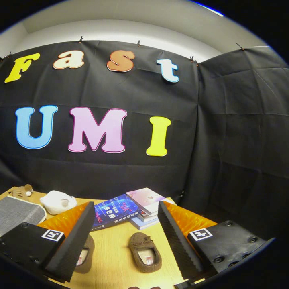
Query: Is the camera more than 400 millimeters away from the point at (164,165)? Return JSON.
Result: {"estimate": true}
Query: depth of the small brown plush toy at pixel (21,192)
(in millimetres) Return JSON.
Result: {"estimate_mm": 480}
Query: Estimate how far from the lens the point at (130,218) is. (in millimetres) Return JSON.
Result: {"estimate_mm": 524}
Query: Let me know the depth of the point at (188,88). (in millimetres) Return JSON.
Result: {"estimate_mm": 990}
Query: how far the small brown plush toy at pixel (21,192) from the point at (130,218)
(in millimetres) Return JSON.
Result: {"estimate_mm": 689}
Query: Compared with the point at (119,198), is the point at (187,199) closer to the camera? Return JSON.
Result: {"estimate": false}
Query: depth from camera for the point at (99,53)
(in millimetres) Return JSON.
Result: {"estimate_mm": 715}
